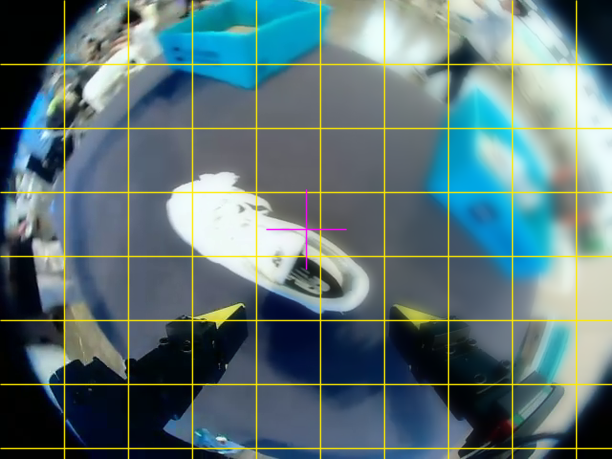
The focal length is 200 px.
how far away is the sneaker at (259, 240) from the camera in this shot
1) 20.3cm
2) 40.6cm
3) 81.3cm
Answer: 1
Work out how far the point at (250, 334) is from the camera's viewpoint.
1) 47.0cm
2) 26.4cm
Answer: 2
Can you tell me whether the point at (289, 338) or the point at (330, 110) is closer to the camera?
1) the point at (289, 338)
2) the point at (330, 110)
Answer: 1
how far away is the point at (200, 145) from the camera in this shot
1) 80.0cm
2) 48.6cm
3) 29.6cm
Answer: 3
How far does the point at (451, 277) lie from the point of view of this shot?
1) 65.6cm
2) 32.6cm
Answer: 2
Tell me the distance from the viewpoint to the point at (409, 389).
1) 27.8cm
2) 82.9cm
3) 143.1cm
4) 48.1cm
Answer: 1
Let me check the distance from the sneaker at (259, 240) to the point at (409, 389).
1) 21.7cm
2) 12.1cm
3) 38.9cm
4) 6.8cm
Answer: 3
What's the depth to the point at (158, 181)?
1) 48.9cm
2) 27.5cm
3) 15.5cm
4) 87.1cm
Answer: 2
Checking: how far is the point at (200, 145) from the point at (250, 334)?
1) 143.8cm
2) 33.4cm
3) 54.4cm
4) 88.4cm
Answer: 2
